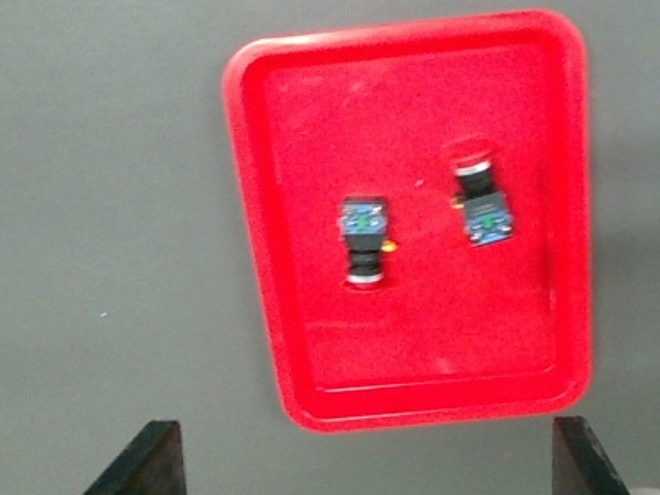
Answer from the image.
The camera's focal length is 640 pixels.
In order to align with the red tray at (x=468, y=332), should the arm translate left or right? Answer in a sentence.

To line up with the red tray at (x=468, y=332), the gripper must shift right.

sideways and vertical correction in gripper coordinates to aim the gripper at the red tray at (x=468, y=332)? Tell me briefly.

Go 2.4 inches to the right and 2.7 inches down.

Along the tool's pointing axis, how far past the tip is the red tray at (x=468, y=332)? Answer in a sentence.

The approach depth from the fingertips to the red tray at (x=468, y=332) is about 15.1 inches.

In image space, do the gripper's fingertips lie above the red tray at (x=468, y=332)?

No.

